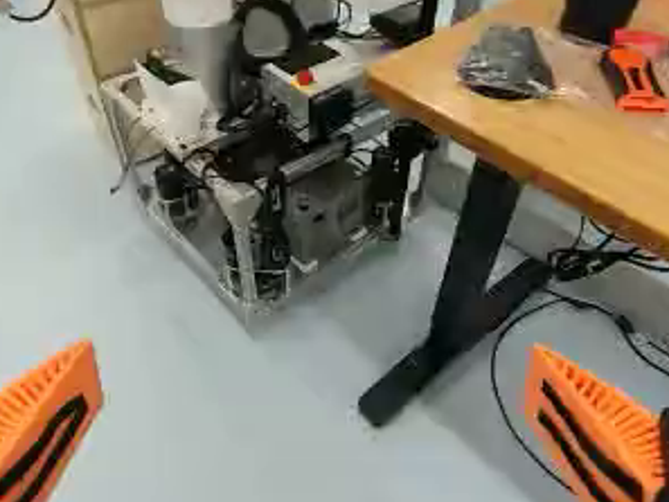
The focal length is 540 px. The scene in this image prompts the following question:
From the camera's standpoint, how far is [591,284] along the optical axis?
1.251 m

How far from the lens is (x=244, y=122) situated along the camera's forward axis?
940 mm

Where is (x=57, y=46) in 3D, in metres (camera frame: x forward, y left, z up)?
(2.009, 1.066, 0.789)

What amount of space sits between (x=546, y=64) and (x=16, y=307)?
115.7cm

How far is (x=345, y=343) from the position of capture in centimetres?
114.4

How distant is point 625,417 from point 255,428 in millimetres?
938

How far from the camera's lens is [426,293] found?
124.7cm

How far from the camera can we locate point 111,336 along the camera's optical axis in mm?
1130

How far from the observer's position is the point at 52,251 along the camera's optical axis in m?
1.293

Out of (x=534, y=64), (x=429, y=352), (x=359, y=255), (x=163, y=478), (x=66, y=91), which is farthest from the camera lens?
(x=66, y=91)

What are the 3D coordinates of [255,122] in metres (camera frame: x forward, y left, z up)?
(0.935, 0.139, 0.225)

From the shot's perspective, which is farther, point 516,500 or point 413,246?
point 413,246

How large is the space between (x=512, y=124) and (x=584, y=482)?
0.415m

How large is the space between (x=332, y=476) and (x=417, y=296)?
0.454 m

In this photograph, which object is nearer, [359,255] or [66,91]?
[359,255]

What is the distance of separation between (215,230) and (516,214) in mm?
710

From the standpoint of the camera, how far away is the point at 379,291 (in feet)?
4.085

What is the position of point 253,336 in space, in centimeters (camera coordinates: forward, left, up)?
(114.6, 17.4, -18.3)

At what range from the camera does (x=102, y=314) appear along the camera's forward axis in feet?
3.836

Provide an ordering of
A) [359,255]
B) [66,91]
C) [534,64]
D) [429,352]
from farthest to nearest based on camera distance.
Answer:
[66,91], [359,255], [429,352], [534,64]

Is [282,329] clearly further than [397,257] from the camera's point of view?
No

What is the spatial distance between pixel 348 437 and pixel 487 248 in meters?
0.438

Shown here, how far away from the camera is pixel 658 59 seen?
0.581 m
